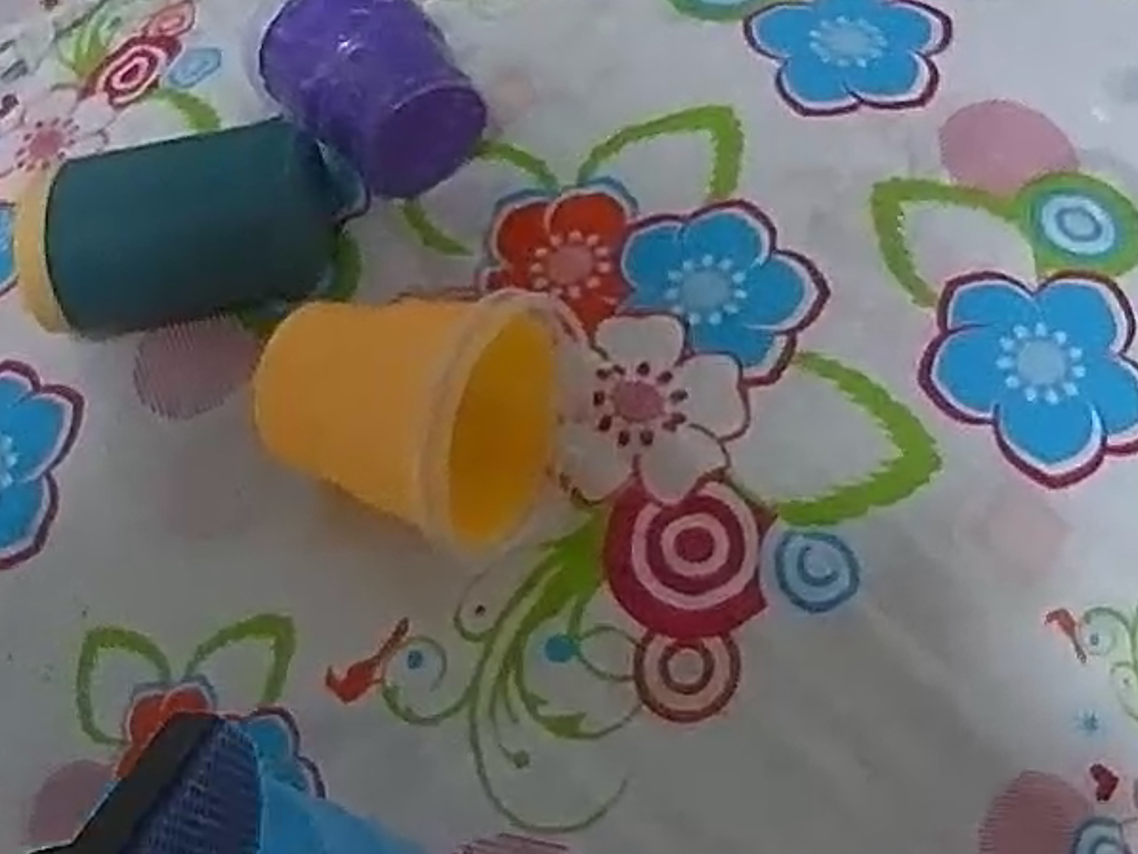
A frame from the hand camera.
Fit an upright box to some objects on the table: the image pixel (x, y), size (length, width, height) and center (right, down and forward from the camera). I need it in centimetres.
- orange cup: [434, 415]; [7.9, 7.1, 6.8]; [-4.8, -0.7, 34.2] cm

